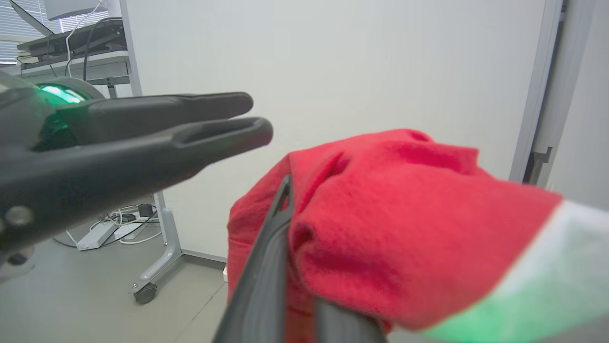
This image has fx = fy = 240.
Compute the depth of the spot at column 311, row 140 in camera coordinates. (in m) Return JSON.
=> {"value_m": 0.584}
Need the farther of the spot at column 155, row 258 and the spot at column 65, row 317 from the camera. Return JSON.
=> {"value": "spot at column 155, row 258"}
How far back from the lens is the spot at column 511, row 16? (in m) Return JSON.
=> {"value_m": 0.402}
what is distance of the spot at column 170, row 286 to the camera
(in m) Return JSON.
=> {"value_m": 0.784}
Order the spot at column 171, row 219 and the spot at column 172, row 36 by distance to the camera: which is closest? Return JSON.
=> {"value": "spot at column 172, row 36"}
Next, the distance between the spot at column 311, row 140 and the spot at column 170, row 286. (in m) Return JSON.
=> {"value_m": 0.699}
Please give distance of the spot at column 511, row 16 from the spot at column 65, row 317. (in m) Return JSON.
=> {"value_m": 1.349}
